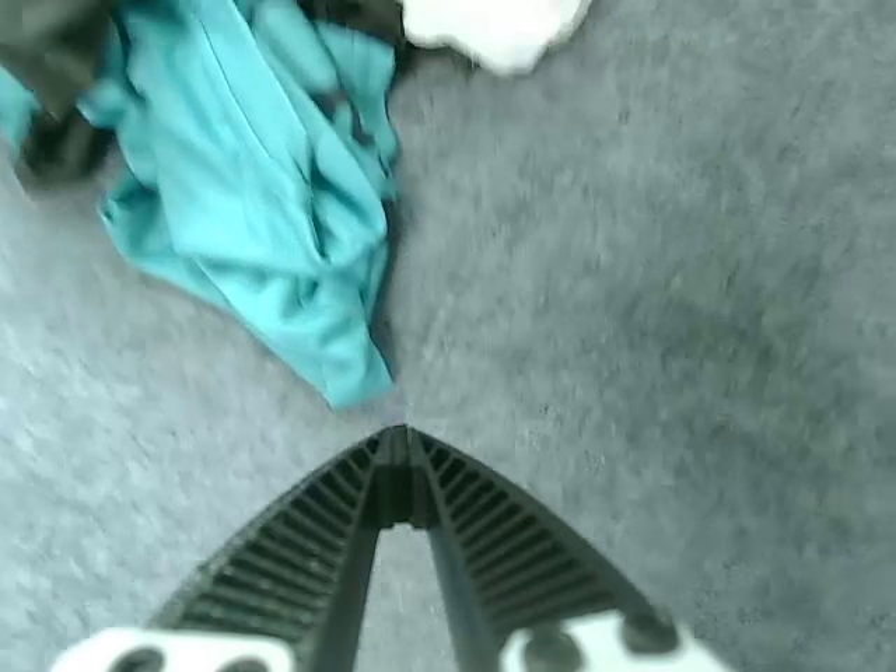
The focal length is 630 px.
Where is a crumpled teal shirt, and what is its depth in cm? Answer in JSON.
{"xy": [252, 196], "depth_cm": 25.2}
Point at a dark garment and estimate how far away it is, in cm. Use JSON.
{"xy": [49, 63], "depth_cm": 23.2}
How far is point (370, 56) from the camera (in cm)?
26.8
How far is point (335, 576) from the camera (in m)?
0.09
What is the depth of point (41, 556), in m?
0.29
